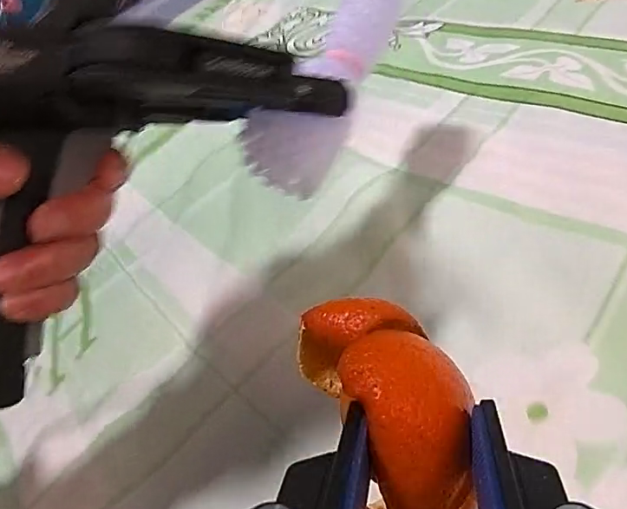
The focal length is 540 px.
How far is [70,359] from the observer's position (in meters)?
0.334

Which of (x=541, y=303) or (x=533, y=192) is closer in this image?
(x=541, y=303)

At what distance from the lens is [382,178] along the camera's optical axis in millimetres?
348

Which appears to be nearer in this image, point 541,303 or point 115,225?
point 541,303

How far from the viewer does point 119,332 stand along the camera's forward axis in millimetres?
335

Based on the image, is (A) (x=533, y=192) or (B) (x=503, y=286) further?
(A) (x=533, y=192)

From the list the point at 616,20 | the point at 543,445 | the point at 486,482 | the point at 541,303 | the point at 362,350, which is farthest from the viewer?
the point at 616,20

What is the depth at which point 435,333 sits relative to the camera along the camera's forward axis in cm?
24.7

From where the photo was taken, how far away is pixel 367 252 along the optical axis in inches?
12.00

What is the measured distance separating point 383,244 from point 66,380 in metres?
0.225

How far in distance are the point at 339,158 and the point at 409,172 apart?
60 millimetres

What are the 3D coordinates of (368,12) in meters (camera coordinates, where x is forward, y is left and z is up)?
(0.279, -0.026, 0.137)

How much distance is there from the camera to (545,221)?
262 mm

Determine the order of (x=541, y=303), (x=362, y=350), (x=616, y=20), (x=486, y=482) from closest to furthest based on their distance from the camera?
1. (x=486, y=482)
2. (x=362, y=350)
3. (x=541, y=303)
4. (x=616, y=20)

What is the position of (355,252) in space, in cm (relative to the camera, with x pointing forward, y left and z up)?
(30.9, -2.4, 0.1)

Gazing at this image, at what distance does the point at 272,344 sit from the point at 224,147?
0.233 meters

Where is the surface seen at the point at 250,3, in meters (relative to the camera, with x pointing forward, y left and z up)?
(0.750, 0.110, 0.379)

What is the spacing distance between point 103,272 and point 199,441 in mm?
195

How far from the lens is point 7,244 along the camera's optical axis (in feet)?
0.566

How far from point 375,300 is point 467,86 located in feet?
0.990

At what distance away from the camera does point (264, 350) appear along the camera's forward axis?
28.0 cm

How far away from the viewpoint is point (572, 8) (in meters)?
0.410

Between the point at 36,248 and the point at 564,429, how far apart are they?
0.211m
